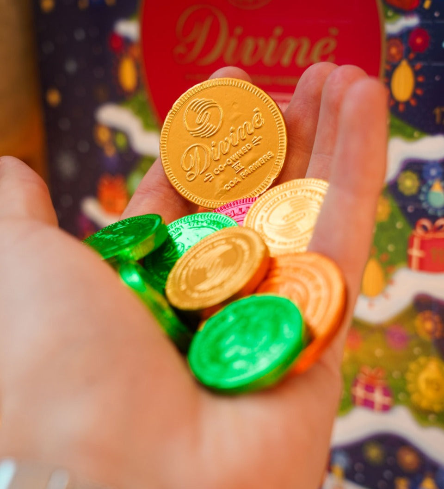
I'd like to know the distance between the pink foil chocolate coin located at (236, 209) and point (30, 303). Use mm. 80 mm
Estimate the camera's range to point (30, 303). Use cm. 15.8 cm
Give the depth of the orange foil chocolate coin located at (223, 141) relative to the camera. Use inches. 9.1 in
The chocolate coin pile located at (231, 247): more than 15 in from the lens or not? no
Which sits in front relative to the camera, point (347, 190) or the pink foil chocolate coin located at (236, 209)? point (347, 190)
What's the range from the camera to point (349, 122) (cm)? 16.8 cm
